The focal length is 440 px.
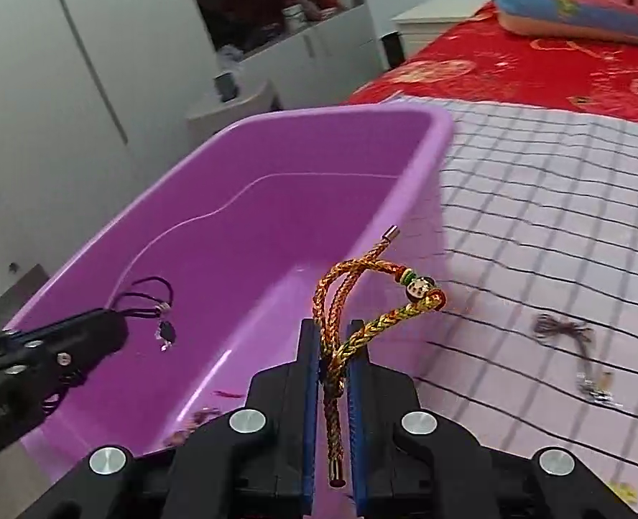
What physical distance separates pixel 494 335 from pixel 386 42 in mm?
2059

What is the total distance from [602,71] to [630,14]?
0.676ft

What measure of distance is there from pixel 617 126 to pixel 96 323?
0.720m

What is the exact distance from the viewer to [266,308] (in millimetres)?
491

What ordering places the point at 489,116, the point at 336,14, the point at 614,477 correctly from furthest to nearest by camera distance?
the point at 336,14 → the point at 489,116 → the point at 614,477

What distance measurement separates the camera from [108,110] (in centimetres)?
140.8

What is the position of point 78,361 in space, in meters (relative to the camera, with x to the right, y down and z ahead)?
(-0.095, 0.041, 0.153)

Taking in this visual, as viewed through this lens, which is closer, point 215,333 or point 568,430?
point 568,430

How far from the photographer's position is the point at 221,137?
429mm

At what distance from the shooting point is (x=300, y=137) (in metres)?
0.420

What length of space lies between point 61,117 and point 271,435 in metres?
1.591

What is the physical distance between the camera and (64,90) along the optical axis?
1264 millimetres

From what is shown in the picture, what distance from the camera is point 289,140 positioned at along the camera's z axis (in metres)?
0.430

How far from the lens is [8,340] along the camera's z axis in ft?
0.485

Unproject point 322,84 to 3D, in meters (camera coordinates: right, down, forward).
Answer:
(0.017, -0.883, 2.113)

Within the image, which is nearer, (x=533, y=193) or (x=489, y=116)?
(x=533, y=193)

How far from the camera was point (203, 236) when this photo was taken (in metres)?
0.429

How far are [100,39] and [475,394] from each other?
158.6 centimetres

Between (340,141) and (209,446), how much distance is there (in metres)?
0.358

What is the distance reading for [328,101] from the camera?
7.172 feet

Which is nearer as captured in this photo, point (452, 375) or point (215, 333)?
point (452, 375)

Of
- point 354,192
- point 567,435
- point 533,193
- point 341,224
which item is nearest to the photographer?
point 567,435

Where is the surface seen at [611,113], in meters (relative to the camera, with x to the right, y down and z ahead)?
(0.493, -0.240, 0.594)
